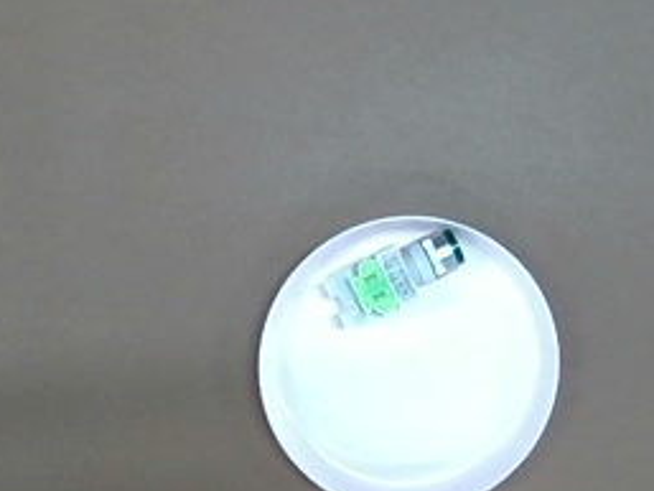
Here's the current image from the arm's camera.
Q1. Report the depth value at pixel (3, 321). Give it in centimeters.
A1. Approx. 61.1 cm.

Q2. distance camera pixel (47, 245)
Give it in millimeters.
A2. Approx. 611 mm.

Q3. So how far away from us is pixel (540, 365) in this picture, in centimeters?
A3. Approx. 61.2 cm.

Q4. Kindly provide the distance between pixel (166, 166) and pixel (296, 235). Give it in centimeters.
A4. Approx. 9.0 cm.

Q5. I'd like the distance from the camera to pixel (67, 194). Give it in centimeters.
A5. Approx. 61.1 cm.

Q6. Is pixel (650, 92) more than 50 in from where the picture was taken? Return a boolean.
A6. False

